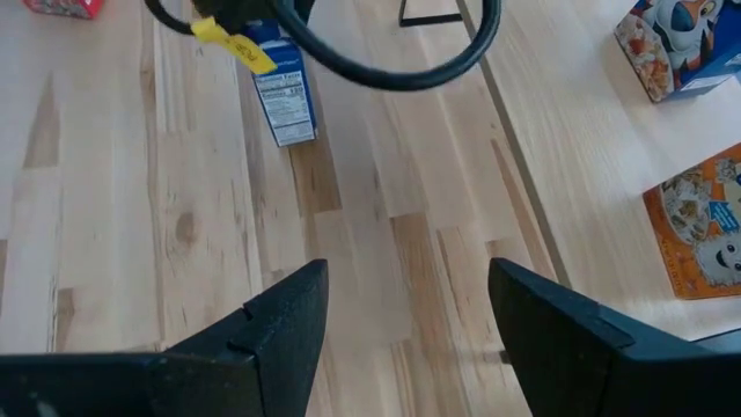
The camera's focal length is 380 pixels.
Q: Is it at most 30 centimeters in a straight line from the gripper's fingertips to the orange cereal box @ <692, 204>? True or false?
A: true
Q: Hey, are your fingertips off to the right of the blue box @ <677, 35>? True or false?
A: false
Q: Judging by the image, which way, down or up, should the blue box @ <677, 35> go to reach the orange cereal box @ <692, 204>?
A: down
